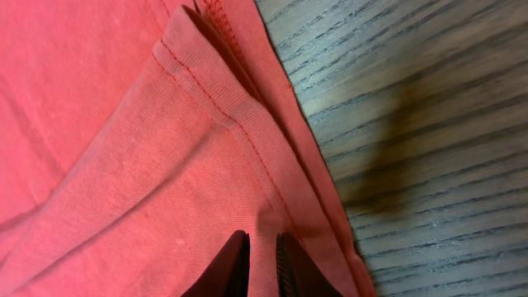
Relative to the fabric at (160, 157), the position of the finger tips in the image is lower.
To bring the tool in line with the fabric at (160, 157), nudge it left.
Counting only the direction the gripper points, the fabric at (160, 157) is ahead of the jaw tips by 3.0 cm.
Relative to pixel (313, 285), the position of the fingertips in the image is higher.
